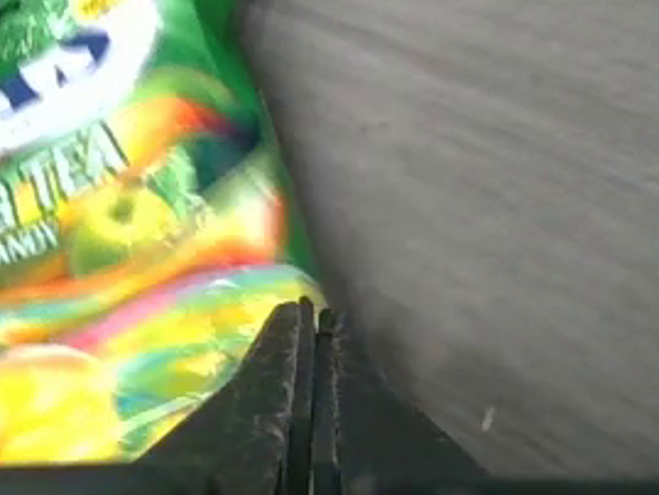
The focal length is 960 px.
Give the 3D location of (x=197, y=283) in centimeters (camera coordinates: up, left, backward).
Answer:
(-0.6, 2.4, -17.2)

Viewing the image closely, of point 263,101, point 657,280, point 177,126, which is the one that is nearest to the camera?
point 657,280

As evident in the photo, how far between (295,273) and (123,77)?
53 mm

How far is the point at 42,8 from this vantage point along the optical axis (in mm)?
200

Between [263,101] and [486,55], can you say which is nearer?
[486,55]

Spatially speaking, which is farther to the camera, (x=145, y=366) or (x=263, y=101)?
(x=263, y=101)

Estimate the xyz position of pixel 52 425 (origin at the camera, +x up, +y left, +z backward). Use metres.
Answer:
(-0.032, 0.050, -0.175)

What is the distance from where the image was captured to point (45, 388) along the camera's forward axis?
0.580 feet

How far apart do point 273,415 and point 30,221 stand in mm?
104

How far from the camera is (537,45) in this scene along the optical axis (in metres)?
0.177

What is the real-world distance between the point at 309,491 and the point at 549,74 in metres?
0.113

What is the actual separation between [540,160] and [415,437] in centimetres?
8.9

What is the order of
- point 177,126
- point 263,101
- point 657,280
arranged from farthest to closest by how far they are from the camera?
1. point 263,101
2. point 177,126
3. point 657,280

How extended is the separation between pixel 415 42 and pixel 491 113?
23mm

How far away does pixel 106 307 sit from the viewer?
0.581 feet

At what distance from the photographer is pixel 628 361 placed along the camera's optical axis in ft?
0.514

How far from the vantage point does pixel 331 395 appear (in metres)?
0.106

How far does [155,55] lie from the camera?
0.185m

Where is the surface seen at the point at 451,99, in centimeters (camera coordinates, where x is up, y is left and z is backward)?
(2.8, -2.3, -18.3)

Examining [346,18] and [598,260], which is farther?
[346,18]

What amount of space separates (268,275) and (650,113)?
0.072 metres

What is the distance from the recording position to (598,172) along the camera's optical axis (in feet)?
0.545

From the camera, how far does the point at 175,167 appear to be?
0.178 m
